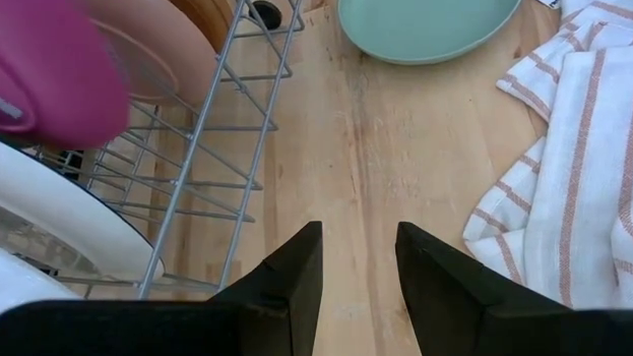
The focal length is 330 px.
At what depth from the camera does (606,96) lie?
0.283 metres

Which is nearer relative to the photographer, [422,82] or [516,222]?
[516,222]

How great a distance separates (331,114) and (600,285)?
0.281m

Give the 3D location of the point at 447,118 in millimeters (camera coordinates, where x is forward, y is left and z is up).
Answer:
(337, -135, 61)

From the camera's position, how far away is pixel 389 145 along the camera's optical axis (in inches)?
13.60

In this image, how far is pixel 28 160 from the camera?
0.598 ft

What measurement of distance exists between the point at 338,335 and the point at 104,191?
0.369 meters

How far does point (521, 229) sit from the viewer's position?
26.9 centimetres

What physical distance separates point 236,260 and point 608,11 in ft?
1.466

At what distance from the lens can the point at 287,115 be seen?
40.0 centimetres

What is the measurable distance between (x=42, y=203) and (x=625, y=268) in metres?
0.368

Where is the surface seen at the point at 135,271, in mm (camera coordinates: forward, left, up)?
(257, 142, -73)

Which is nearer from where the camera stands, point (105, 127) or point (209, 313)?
point (209, 313)

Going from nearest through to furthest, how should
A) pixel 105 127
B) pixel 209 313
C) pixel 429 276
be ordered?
pixel 209 313, pixel 429 276, pixel 105 127

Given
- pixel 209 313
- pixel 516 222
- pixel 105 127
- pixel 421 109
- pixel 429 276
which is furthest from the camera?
pixel 421 109

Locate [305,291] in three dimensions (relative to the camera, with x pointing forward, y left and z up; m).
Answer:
(0.073, 0.002, -0.025)

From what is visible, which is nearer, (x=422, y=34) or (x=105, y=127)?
(x=105, y=127)

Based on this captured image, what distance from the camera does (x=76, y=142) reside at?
0.225 m

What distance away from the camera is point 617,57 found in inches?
11.33

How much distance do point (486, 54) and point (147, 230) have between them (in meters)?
0.441

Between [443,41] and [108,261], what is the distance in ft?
1.261

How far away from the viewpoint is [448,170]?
0.318 metres

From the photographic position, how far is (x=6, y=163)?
0.586ft
